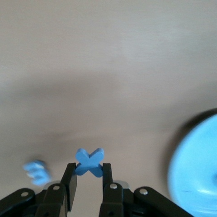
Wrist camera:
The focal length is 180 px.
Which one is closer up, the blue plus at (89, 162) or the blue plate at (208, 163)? The blue plus
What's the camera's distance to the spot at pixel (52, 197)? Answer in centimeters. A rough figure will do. 10 centimeters
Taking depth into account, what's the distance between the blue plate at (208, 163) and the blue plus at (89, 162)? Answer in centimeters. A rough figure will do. 22 centimeters
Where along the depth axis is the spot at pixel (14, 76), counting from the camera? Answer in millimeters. 233 millimeters
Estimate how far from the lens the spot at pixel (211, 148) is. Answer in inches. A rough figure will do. 11 inches
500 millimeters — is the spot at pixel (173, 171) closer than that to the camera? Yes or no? Yes
